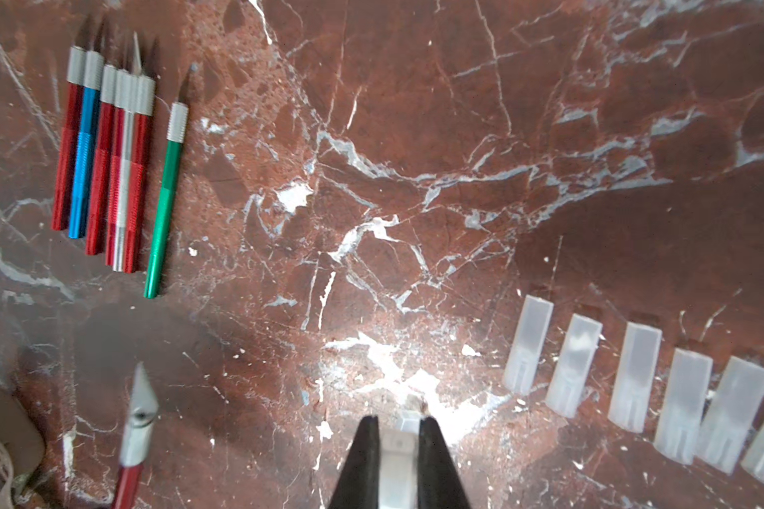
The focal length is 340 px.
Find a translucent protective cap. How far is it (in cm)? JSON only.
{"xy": [582, 339], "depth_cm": 14.6}
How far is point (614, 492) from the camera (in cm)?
15.3
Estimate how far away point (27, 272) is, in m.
0.25
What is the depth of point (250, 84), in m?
0.19
